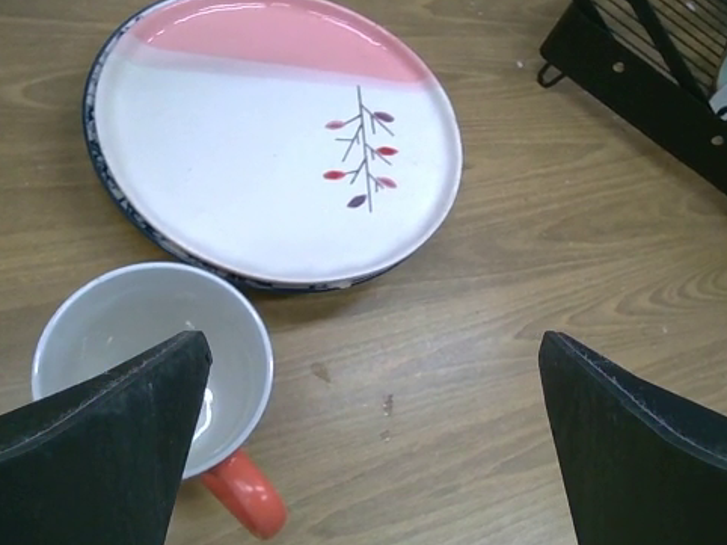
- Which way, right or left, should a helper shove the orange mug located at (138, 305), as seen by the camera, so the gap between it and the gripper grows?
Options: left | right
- left
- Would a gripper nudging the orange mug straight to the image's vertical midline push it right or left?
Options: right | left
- right
